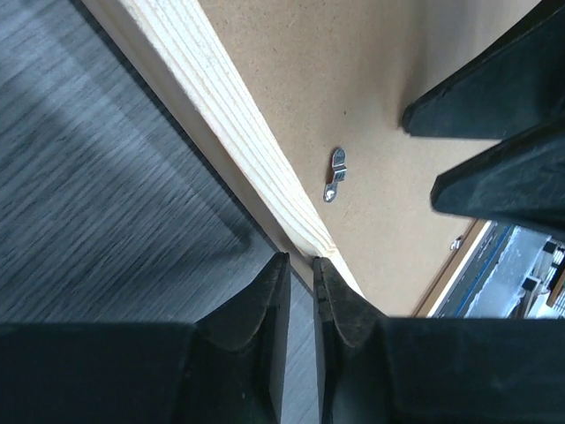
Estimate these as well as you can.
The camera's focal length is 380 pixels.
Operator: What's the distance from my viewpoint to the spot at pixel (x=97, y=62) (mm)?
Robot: 90
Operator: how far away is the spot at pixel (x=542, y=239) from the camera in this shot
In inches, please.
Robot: 32
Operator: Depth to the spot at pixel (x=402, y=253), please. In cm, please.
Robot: 24
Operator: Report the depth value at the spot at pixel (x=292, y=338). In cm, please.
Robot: 20
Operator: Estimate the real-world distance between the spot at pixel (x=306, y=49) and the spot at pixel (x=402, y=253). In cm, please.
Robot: 16
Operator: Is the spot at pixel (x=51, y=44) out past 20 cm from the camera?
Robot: No
